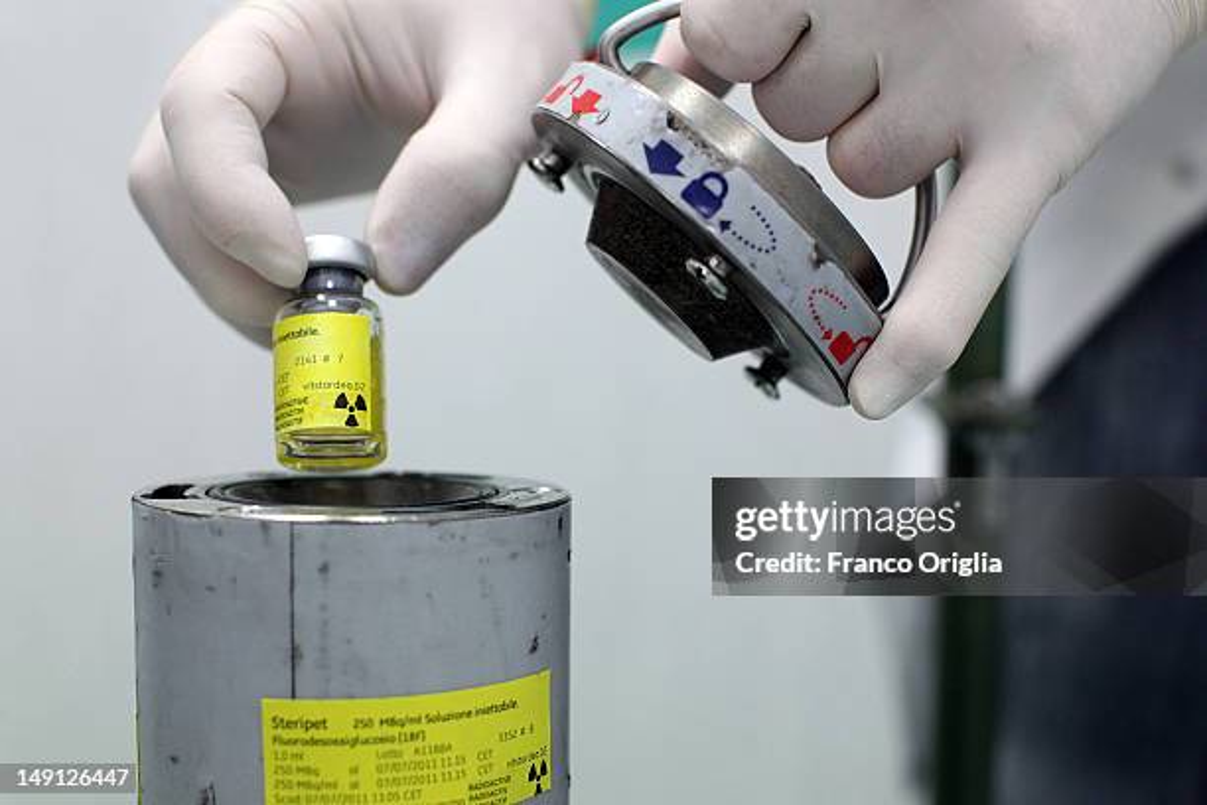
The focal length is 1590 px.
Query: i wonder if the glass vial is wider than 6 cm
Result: No.
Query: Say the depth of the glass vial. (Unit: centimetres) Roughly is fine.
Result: 36 cm.
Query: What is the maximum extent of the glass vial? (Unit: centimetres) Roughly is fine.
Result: 5 cm.
